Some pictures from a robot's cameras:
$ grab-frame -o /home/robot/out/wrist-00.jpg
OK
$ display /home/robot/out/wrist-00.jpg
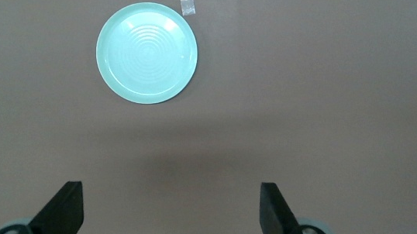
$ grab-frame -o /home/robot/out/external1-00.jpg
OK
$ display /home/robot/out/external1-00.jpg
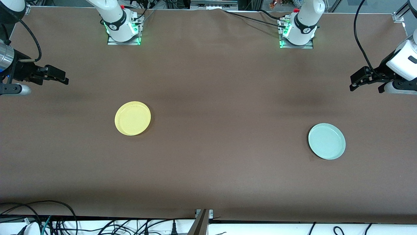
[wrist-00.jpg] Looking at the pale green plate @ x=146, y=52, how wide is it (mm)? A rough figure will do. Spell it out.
one hundred eighty-six millimetres
